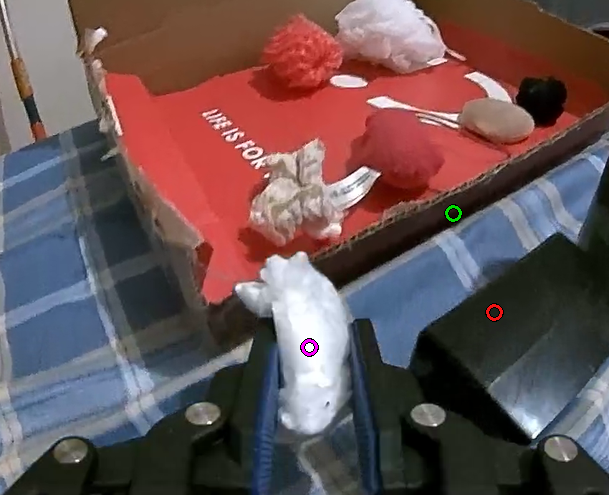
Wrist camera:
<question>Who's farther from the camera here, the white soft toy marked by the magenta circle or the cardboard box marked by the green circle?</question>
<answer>The cardboard box.</answer>
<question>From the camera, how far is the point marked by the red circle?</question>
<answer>10.9 cm.</answer>
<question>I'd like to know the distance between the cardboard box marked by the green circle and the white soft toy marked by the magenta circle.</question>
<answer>12.6 cm.</answer>
